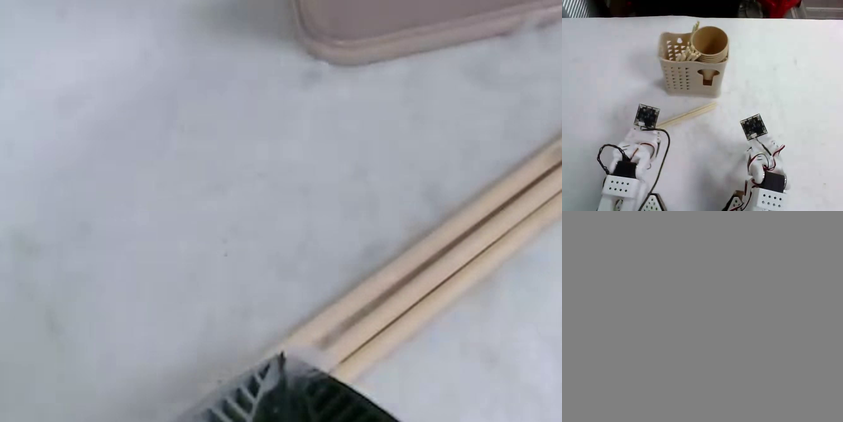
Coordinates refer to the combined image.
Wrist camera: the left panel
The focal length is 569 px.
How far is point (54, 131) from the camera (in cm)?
17.9
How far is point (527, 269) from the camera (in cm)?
14.7
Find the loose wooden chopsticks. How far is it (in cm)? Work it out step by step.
Pixel: (508, 211)
Edge pixels: (492, 184), (530, 237)
Span in pixels = √((530 - 492)² + (237 - 184)²) = 65 px
Real span ≈ 1.7 cm
Depth = focal length × real span / span in pixels = 569 × 1.7 / 65 = 14.9 cm
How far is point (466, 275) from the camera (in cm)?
14.7
